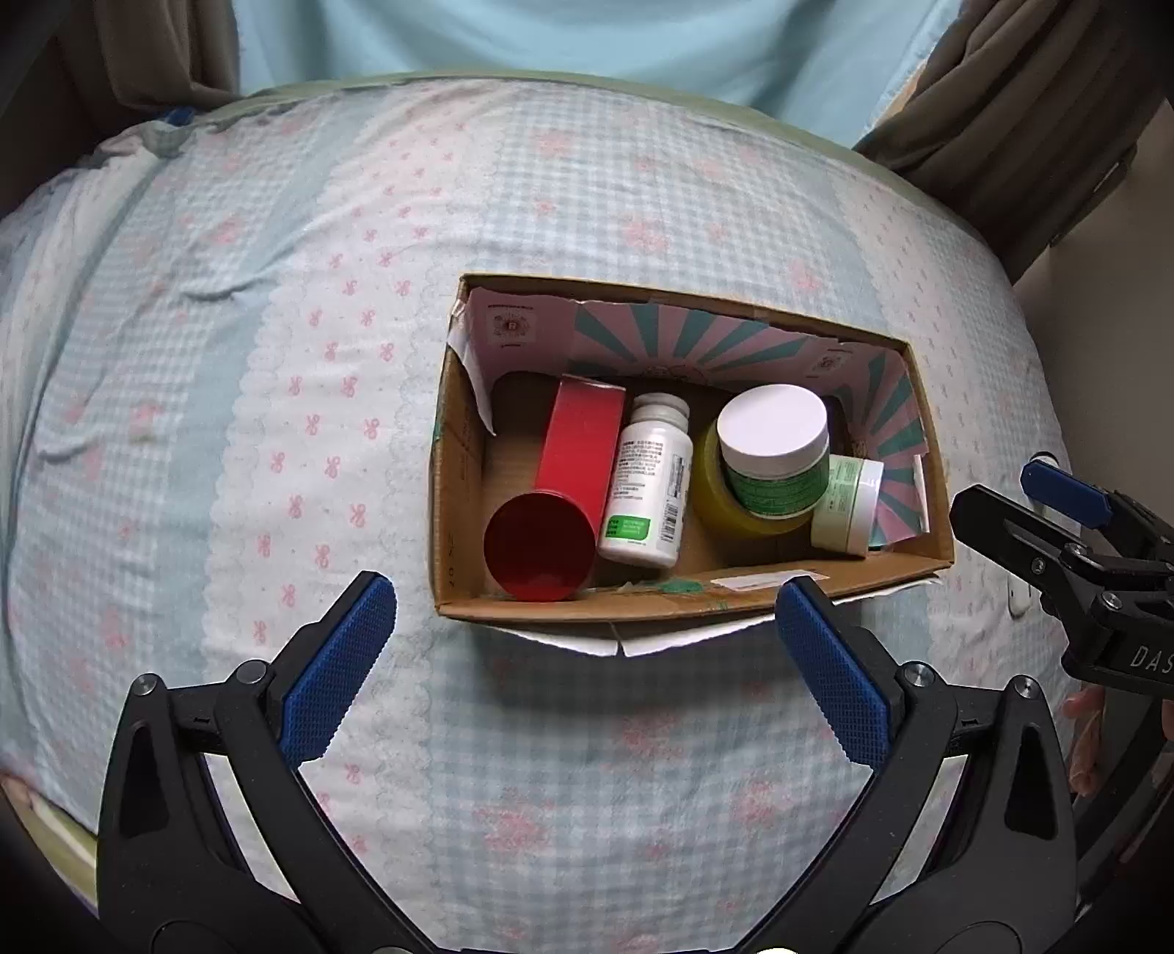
Lit by the same flash from equal distance, which of the cardboard box located at (467, 459) or the round jar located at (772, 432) would block less of the light?

the round jar

If the cardboard box located at (467, 459) were set centered on the round jar, would some of the round jar still show around it when seen from above?

no

Which side of the frame, right or left, is free of the round jar?

left

